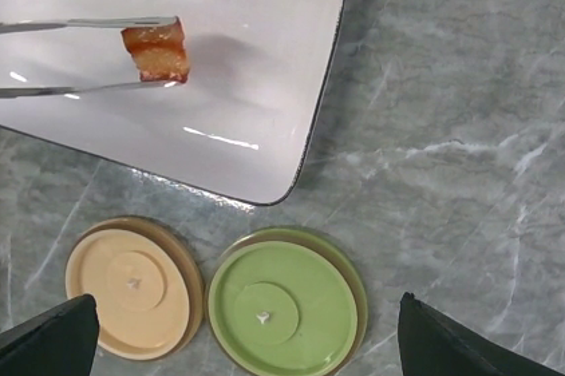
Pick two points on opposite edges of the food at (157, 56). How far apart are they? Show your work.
Actual span ≈ 2.9 cm
Edges: (152, 28), (161, 79)
Span in pixels = √((161 - 152)² + (79 - 28)²) = 52 px
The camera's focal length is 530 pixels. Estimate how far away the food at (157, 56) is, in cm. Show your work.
Depth = focal length · actual span / span in pixels = 530 · 2.9 / 52 = 29.6 cm
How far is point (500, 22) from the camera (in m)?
0.287
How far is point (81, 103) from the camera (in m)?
0.352
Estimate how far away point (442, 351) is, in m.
0.111
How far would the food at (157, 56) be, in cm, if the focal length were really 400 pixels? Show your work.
Depth = focal length · actual span / span in pixels = 400 · 2.9 / 52 = 22.3 cm
